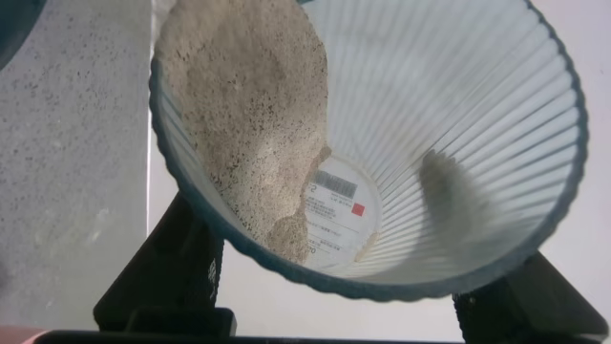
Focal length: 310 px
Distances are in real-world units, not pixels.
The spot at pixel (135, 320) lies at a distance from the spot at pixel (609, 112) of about 45.4 centimetres.
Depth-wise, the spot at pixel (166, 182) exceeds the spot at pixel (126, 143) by 15.1 centimetres.
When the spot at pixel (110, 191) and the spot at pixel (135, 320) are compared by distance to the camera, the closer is the spot at pixel (135, 320).
